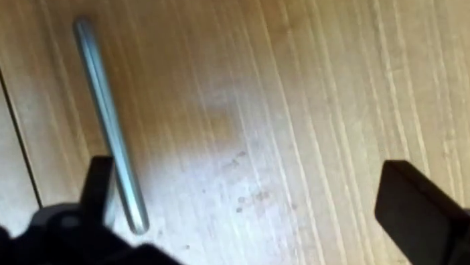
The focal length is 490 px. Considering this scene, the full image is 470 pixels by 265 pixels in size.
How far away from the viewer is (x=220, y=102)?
0.246 metres

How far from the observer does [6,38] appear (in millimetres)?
221

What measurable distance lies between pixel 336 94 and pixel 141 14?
0.107m

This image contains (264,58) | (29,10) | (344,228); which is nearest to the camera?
(29,10)

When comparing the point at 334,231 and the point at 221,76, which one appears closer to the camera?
the point at 221,76

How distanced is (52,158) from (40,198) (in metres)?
0.021

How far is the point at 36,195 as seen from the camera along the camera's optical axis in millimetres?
234

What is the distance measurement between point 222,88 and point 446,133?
123 millimetres

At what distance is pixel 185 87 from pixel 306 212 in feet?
0.297

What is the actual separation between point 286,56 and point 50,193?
0.447 feet

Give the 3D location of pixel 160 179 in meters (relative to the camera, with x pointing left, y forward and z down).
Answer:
(0.037, 0.242, 0.024)

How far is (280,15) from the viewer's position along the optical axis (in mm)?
250

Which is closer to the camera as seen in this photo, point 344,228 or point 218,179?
point 218,179

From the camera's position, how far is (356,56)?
262 mm

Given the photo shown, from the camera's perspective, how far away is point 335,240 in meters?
0.269

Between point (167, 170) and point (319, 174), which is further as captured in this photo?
point (319, 174)

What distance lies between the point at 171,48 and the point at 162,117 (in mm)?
34

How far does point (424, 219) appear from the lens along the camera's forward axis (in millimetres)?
145

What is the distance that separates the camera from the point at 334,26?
257 mm

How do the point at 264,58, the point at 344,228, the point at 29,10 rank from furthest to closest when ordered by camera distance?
the point at 344,228 → the point at 264,58 → the point at 29,10

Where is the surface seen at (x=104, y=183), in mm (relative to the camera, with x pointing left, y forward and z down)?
(36, 132, 14)

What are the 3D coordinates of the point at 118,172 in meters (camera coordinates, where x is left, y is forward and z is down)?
(0.051, 0.208, 0.017)

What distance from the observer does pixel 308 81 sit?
0.257m
